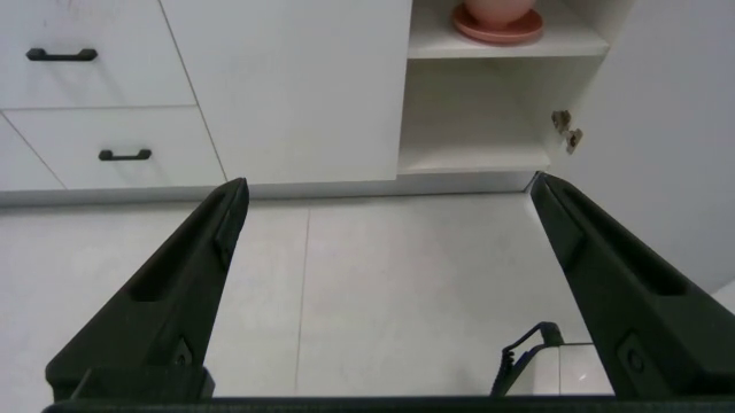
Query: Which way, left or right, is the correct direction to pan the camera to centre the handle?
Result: left
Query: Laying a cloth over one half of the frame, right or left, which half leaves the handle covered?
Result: left
